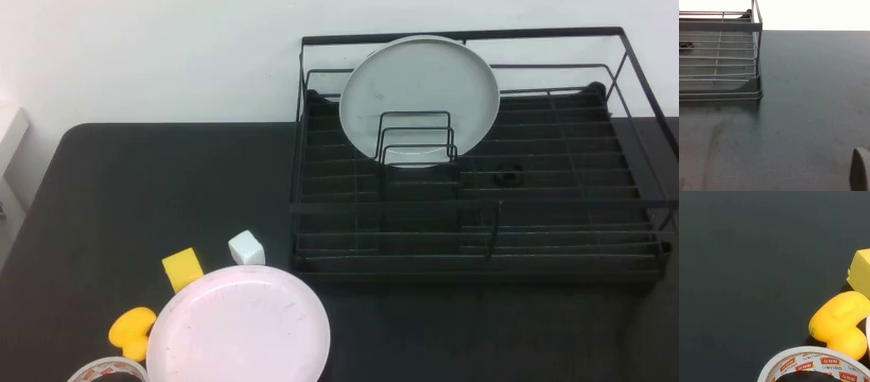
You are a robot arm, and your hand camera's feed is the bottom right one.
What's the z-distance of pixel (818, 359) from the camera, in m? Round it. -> 0.34 m
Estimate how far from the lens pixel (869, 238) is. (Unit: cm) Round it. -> 51 cm
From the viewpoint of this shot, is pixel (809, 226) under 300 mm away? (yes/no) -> no
